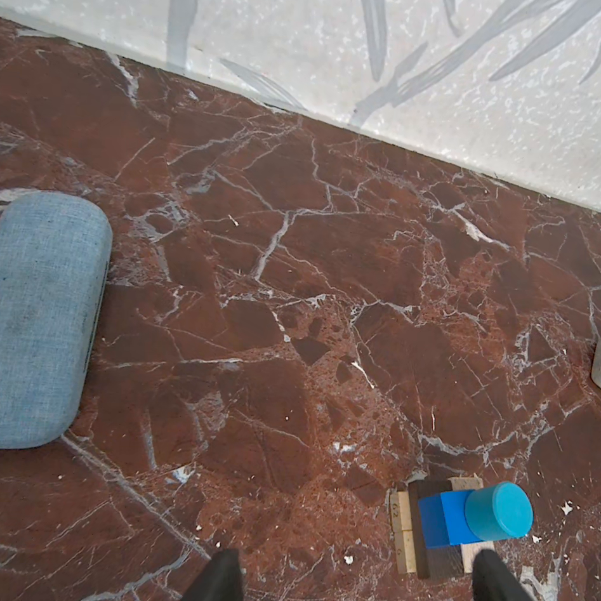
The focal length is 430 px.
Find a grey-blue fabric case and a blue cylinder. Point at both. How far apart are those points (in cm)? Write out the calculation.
Grey-blue fabric case: at (24, 338), depth ≈ 23.8 cm
Blue cylinder: at (498, 507), depth ≈ 25.5 cm
Difference in the image plane ≈ 28.5 cm
Depth difference = 25.5 - 23.8 = 1.7 cm
Total distance = √(difference in the image plane² + depth difference²) = √(28.5² + 1.7²) = 28.6 cm
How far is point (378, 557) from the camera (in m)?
0.30
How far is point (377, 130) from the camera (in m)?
0.54
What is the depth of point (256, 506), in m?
0.28
